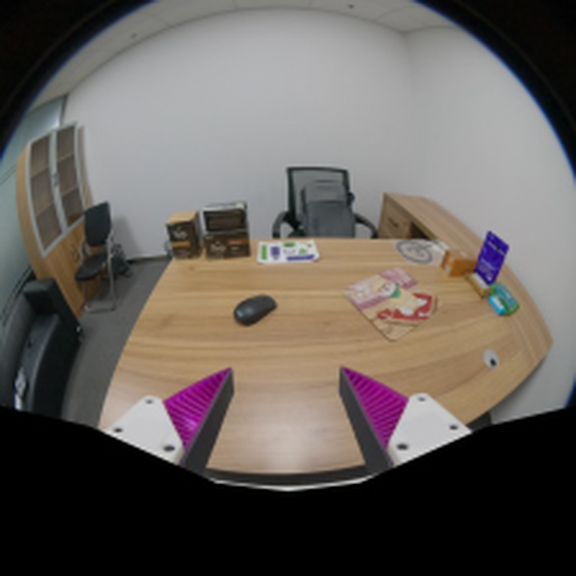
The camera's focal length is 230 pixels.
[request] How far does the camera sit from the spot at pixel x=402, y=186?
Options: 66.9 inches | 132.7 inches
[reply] 66.9 inches
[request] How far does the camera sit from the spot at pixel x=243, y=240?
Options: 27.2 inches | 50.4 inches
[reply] 27.2 inches
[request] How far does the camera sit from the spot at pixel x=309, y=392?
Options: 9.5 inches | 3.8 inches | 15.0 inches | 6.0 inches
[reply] 15.0 inches
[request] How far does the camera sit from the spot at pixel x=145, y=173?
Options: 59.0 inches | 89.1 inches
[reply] 59.0 inches
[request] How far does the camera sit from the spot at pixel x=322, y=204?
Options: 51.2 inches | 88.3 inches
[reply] 51.2 inches
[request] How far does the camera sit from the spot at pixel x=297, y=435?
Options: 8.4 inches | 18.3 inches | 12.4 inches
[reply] 12.4 inches
